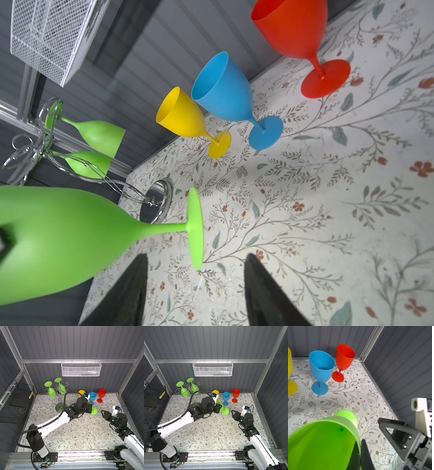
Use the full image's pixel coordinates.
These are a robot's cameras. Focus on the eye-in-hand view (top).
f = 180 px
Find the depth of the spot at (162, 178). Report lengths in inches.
24.1 in, roughly.
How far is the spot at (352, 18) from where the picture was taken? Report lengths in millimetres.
About 362 mm from the camera.
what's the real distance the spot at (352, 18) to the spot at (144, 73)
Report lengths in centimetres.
Somewhere around 48.9 cm.
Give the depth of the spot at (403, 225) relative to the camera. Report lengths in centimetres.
21.0 cm or so.
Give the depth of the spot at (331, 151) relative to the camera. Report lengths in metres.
It's 0.286 m away.
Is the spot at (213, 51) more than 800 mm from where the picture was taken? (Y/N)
N
